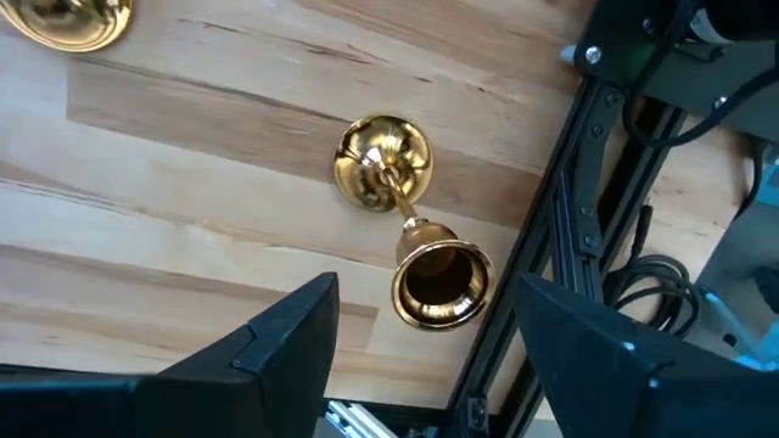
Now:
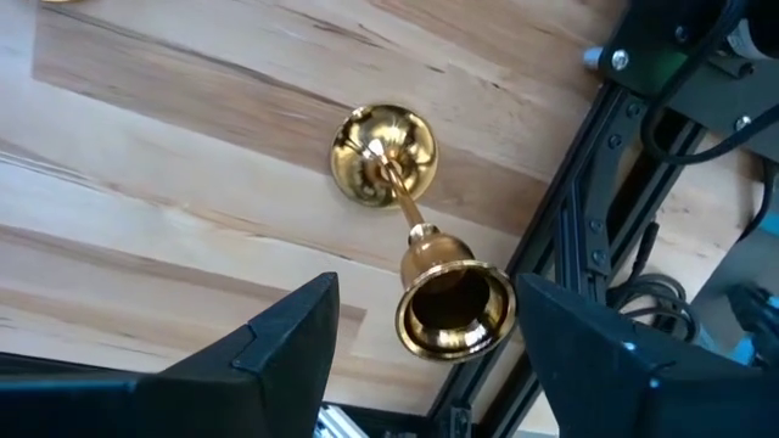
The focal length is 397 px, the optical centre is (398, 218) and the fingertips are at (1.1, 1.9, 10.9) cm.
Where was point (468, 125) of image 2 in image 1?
[458, 128]
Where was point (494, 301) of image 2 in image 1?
[477, 276]
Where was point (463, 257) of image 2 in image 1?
[447, 238]
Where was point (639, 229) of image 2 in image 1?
[633, 212]
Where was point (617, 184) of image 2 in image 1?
[606, 171]
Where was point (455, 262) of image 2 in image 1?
[439, 241]
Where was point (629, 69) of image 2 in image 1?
[603, 63]
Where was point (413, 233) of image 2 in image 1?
[406, 225]
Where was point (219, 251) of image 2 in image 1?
[238, 262]
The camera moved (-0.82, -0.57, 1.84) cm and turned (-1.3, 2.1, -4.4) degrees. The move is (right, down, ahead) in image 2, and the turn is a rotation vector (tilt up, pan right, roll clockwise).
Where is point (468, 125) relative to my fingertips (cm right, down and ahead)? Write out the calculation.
Same point in image 1: (458, 128)
Lens distortion: small
With the camera's turn undone = (458, 128) rotated by (1.3, -2.1, 4.4) degrees = (451, 123)
Parallax in x = 451 - 468 = -17 px
Pixels from centre = 451 - 398 = 53 px
Depth = (focal length * move right - pixels from centre * move ahead) / parallax = (397 * (-0.82) - 53 * 1.84) / (-17) = (-325.54 - 97.52) / (-17) = -423.06 / (-17) = 24.9 cm
Right of the camera = (x - centre x) * depth / focal length = (468 - 398) * 24.9 / 397 = 4.4 cm
Down from the camera = (y - centre y) * depth / focal length = (125 - 218) * 24.9 / 397 = -5.8 cm
From the fingertips = (right, down, depth) - fingertips = (4.4, -5.8, 24.9) - (1.1, 1.9, 10.9) = (3.3, -7.7, 14.0) cm
Between the fingers? no
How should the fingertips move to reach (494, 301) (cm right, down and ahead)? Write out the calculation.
Same point in image 1: (477, 276)
Lens distortion: small
With the camera's turn undone = (477, 276) rotated by (1.3, -2.1, 4.4) degrees = (457, 272)
Parallax in x = 457 - 494 = -37 px
Pixels from centre = 457 - 398 = 59 px
Depth = (focal length * move right - pixels from centre * move ahead) / parallax = (397 * (-0.82) - 59 * 1.84) / (-37) = (-325.54 - 108.56) / (-37) = -434.1 / (-37) = 11.7 cm
Right of the camera = (x - centre x) * depth / focal length = (494 - 398) * 11.7 / 397 = 2.8 cm
Down from the camera = (y - centre y) * depth / focal length = (301 - 218) * 11.7 / 397 = 2.4 cm
From the fingertips = (right, down, depth) - fingertips = (2.8, 2.4, 11.7) - (1.1, 1.9, 10.9) = (1.7, 0.5, 0.8) cm
Between the fingers? maybe
